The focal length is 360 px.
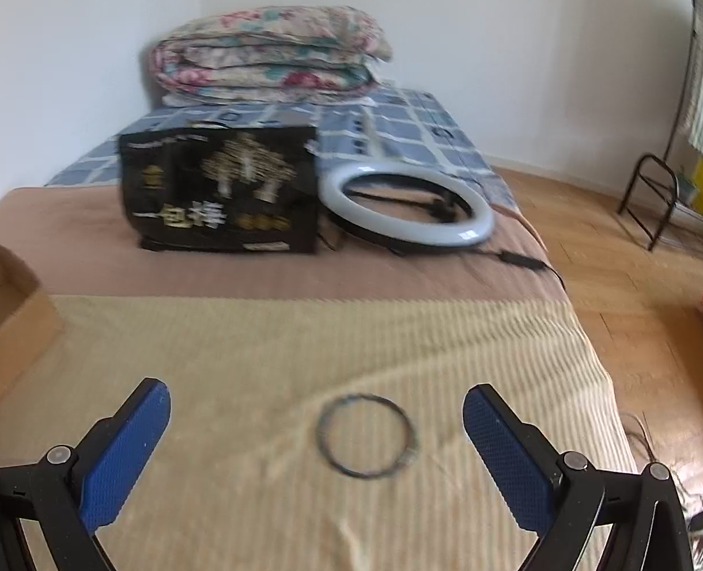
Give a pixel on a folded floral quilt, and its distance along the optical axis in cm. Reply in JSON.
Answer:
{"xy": [271, 52], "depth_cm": 87.7}

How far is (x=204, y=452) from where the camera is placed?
22.4 centimetres

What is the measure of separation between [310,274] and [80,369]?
0.261 metres

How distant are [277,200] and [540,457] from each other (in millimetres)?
345

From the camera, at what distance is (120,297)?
32.2cm

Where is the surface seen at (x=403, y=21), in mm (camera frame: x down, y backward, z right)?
(-1092, -1166, 250)

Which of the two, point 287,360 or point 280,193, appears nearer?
point 287,360

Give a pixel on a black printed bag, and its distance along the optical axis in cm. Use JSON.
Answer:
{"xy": [225, 190], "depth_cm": 35.8}

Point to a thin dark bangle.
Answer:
(332, 456)

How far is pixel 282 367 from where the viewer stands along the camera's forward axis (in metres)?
0.288

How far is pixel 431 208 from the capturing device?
1.623ft

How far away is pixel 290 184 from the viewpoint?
0.355 metres

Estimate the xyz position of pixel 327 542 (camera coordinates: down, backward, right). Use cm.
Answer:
(16.9, -18.8, -1.1)

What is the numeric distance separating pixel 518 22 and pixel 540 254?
4.465 ft

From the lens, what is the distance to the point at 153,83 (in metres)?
0.935

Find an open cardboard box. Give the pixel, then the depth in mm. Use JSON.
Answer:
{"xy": [23, 322], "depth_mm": 221}

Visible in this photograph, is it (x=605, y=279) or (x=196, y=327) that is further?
(x=605, y=279)

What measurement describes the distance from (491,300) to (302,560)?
1.031 ft

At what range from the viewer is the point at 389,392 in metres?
0.281

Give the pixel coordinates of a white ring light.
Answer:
(346, 213)

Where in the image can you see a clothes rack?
(692, 22)

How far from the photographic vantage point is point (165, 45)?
796 millimetres
